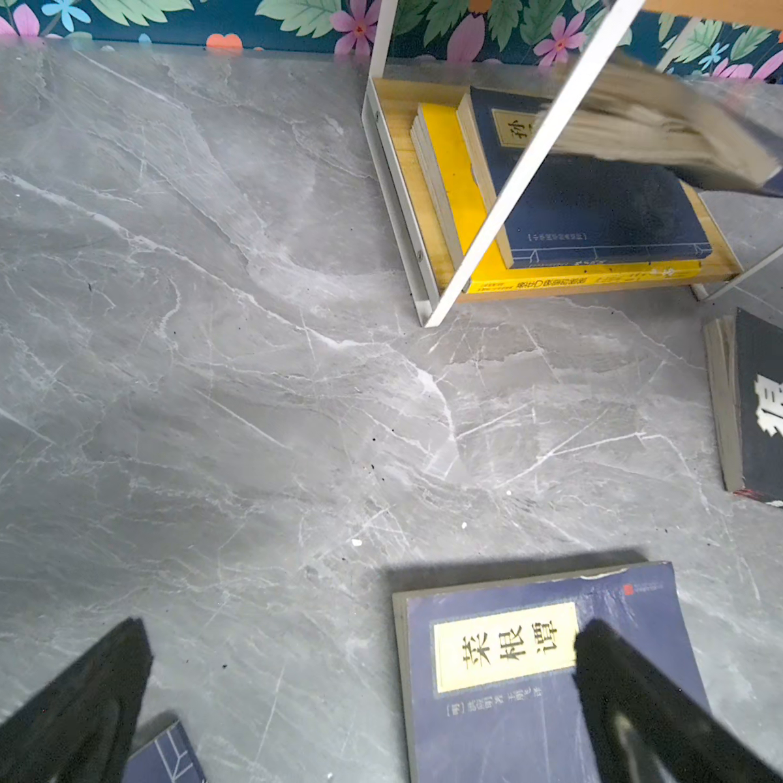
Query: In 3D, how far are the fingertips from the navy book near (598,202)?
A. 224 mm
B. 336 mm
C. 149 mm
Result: B
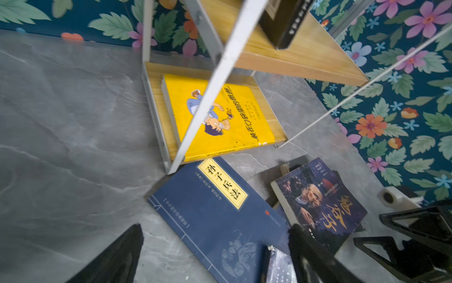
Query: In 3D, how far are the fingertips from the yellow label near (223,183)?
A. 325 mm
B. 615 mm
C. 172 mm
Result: C
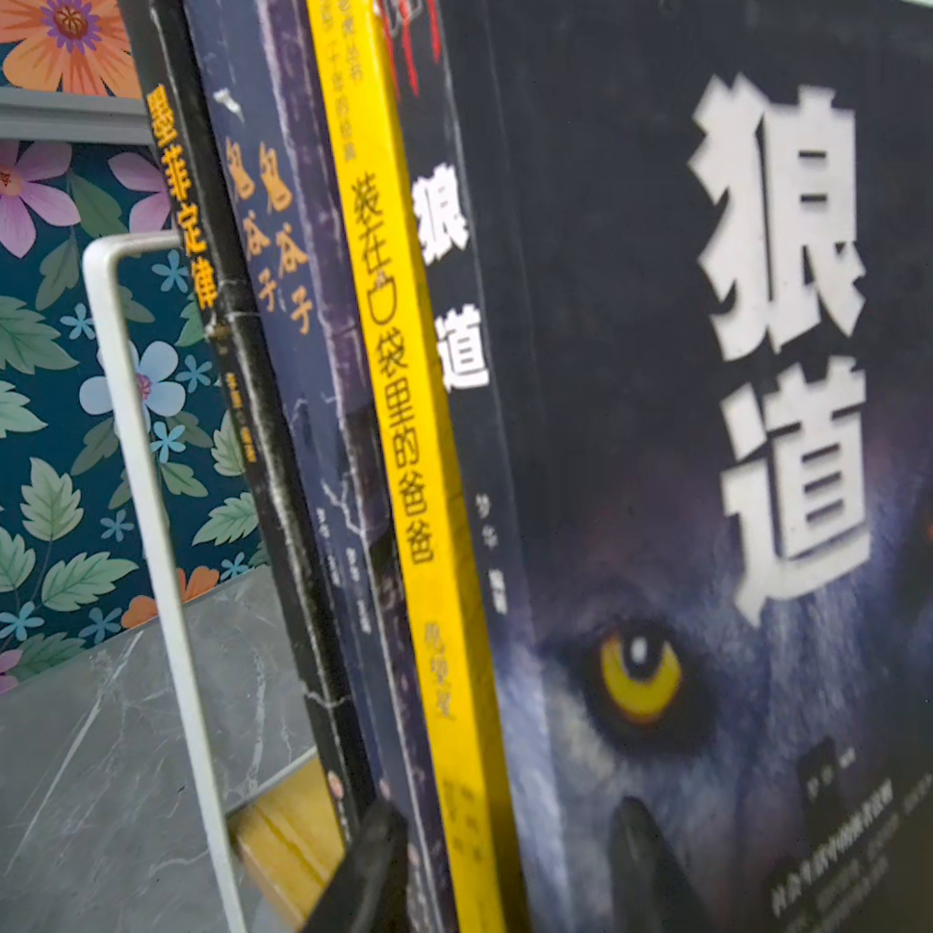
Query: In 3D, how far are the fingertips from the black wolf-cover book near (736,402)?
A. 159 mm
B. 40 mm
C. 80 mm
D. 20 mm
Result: C
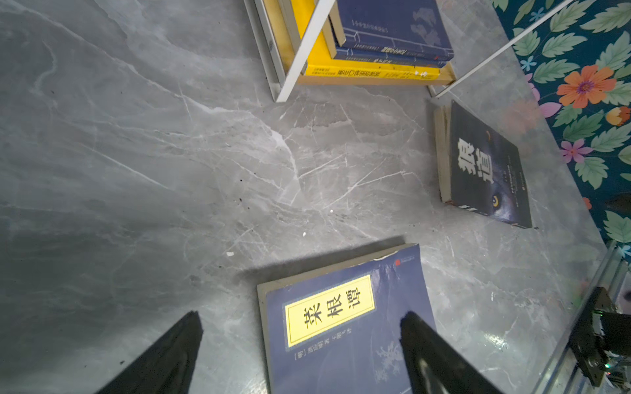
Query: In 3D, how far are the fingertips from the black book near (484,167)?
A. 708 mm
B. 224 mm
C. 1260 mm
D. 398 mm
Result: D
